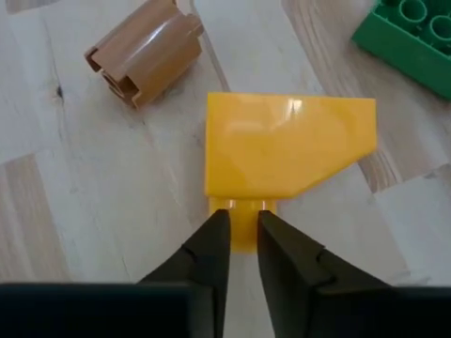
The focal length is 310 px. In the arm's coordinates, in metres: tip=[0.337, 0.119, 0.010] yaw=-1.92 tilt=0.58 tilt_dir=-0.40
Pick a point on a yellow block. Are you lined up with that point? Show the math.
Yellow block: at (285, 139)
Spot straight below the gripper: (244, 222)
Error right in the image ≈ 0.014 m
Error up in the image ≈ 0.029 m
Image right, in the arm's axes = (cos(yaw), sin(yaw)) = (cos(-1.92), sin(-1.92)) = (-0.342, -0.940)
Image up, in the arm's axes = (-sin(yaw), cos(yaw)) = (0.940, -0.342)
Move = error right × image right + error up × image up = 0.014 × (-0.342, -0.940) + 0.029 × (0.940, -0.342) = (0.022, -0.023) m
Target = tip + move = (0.337, 0.119) + (0.022, -0.023) = (0.359, 0.096) m
Length of the move = √(0.022² + (-0.023)²) = 0.032 m
Lined up (within 0.02 m)? 0.032 ≥ 0.02, so no
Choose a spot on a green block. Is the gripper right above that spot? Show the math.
Green block: at (435, 38)
Spot straight below the gripper: (244, 222)
Error right in the image ≈ 0.090 m
Error up in the image ≈ 0.082 m
Image right, in the arm's axes = (cos(yaw), sin(yaw)) = (cos(-1.92), sin(-1.92)) = (-0.342, -0.940)
Image up, in the arm's axes = (-sin(yaw), cos(yaw)) = (0.940, -0.342)
Move = error right × image right + error up × image up = 0.090 × (-0.342, -0.940) + 0.082 × (0.940, -0.342) = (0.046, -0.113) m
Target = tip + move = (0.337, 0.119) + (0.046, -0.113) = (0.383, 0.006) m
Length of the move = √(0.046² + (-0.113)²) = 0.122 m
Lined up (within 0.02 m)? 0.122 ≥ 0.02, so no
